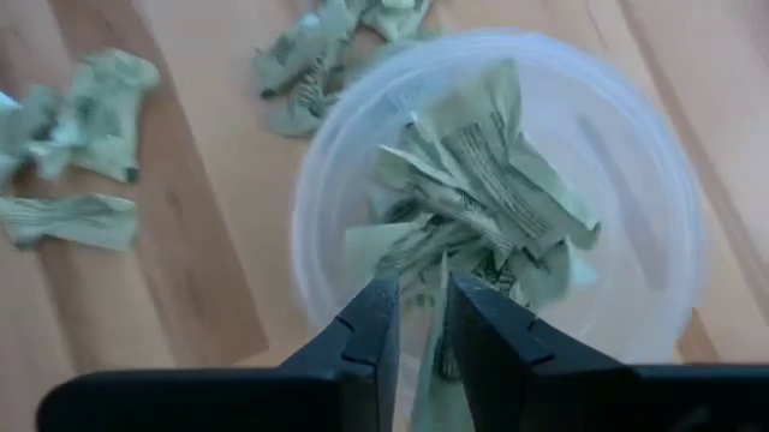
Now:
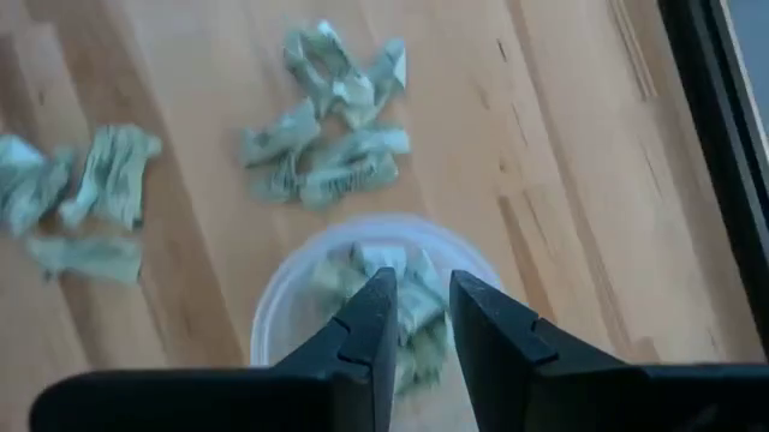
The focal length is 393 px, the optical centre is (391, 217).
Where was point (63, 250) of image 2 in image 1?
[40, 212]
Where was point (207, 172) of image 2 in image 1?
[214, 105]
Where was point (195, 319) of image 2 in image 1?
[204, 292]
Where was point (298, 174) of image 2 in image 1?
[327, 95]
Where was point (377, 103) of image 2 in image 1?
[420, 6]
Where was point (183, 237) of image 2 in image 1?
[186, 187]
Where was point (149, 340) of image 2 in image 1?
[147, 322]
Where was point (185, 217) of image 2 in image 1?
[189, 163]
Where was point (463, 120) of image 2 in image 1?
[527, 21]
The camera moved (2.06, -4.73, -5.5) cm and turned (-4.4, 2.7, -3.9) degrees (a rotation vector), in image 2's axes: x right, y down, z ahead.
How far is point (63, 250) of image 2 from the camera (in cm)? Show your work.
Same point in image 1: (40, 212)
Lens distortion: small
Corrected for the turn = (40, 212) rotated by (4.4, -2.7, 3.9) degrees = (5, 155)
Parallax in y = 155 − 250 = -95 px
Pixels from centre = 155 − 217 = -62 px
Depth = (focal length × move down − pixels from centre × move ahead) / parallax = (393 × (-4.73) − (-62) × (-5.5)) / (-95) = (-1858.89 − 341) / (-95) = -2199.89 / (-95) = 23.2 cm
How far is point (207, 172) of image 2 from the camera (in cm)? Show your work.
Same point in image 1: (214, 105)
Lens distortion: small
Corrected for the turn = (214, 105) rotated by (4.4, -2.7, 3.9) degrees = (196, 55)
Parallax in y = 55 − 172 = -117 px
Pixels from centre = 55 − 217 = -162 px
Depth = (focal length × move down − pixels from centre × move ahead) / parallax = (393 × (-4.73) − (-162) × (-5.5)) / (-117) = (-1858.89 − 891) / (-117) = -2749.89 / (-117) = 23.5 cm
